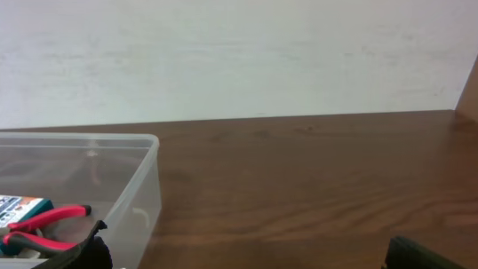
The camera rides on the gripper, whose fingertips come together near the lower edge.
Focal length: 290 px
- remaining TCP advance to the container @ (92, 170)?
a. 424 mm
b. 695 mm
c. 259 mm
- c
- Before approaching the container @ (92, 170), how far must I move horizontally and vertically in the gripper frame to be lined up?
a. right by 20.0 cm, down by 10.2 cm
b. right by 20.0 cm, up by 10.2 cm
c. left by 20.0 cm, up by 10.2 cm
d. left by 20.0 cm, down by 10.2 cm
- d
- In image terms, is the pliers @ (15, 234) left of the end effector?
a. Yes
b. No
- a
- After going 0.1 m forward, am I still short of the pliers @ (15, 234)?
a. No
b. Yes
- b
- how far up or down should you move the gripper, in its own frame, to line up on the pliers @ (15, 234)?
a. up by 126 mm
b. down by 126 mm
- b
